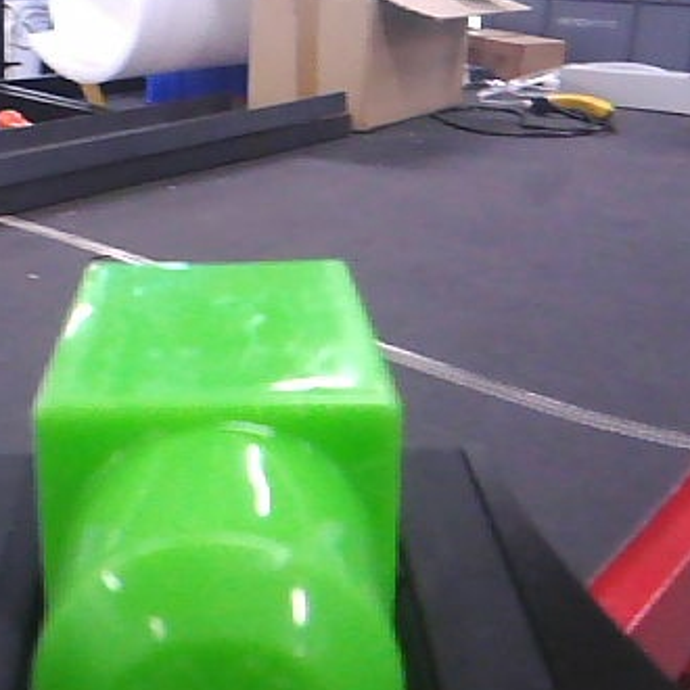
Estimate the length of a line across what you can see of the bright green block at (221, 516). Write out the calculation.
Actual span: about 3.0 cm
Edges: (42, 516), (396, 516)
Span in the image = 396 - 42 = 354 px
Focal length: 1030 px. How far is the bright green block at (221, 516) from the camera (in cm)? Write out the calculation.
Distance from the camera = focal length * actual span / span in the image = 1030 * 3.0 / 354 = 8.7 cm
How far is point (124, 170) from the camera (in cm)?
148.3
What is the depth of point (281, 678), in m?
0.074
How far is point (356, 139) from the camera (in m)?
1.615
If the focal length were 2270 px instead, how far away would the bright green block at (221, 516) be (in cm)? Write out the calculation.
Distance from the camera = focal length * actual span / span in the image = 2270 * 3.0 / 354 = 19.2 cm
